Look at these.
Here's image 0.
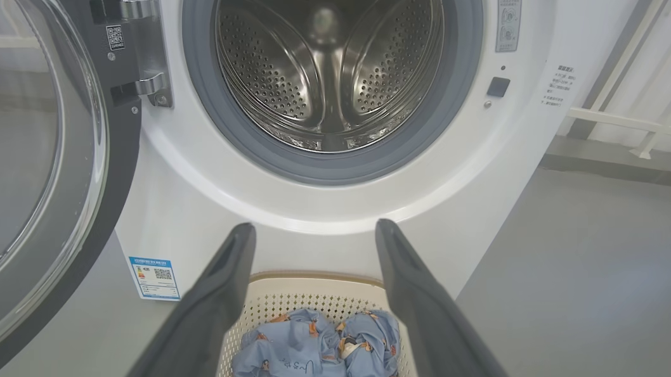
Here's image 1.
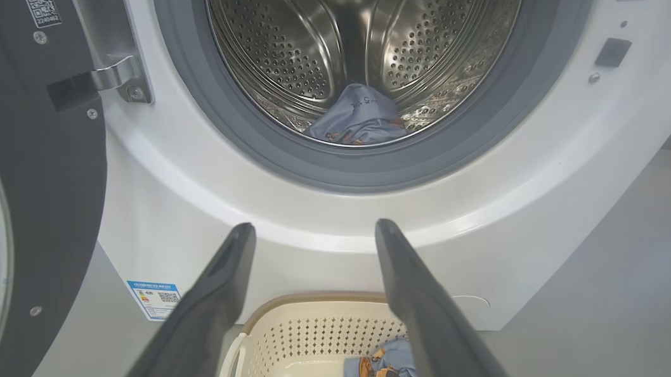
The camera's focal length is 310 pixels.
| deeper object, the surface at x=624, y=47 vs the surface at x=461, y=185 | the surface at x=461, y=185 |
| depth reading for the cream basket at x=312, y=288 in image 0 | 525mm |
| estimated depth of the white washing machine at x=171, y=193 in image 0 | 414mm |
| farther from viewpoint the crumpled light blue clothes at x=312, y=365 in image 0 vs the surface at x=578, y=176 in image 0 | the surface at x=578, y=176 in image 0 |
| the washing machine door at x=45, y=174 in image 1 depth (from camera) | 183mm |
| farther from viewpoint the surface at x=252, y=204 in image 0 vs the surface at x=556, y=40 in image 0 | the surface at x=252, y=204 in image 0 |
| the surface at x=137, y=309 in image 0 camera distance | 547mm |
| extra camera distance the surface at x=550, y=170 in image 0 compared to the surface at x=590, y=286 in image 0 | 531mm |
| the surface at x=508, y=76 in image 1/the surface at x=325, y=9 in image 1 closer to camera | the surface at x=508, y=76 in image 1 |
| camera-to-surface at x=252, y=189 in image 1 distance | 331mm |
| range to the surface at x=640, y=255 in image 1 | 728mm |
